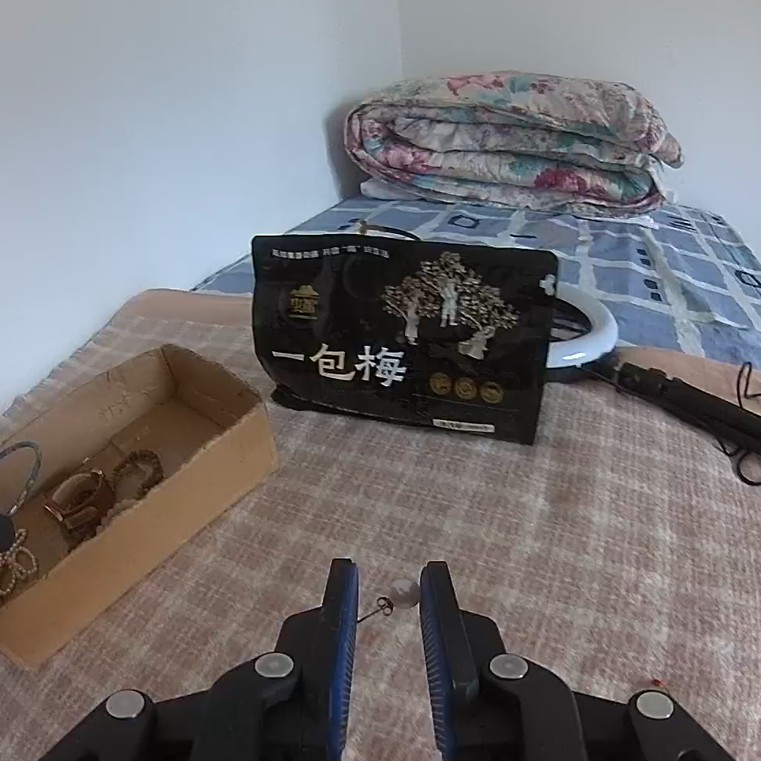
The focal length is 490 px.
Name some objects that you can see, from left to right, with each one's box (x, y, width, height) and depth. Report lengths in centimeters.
brown bracelet: [43, 470, 73, 78], 34.5 cm
brown bracelet: [112, 450, 52, 51], 37.3 cm
black snack bag: [252, 233, 306, 211], 34.6 cm
white ring light: [546, 283, 72, 86], 44.1 cm

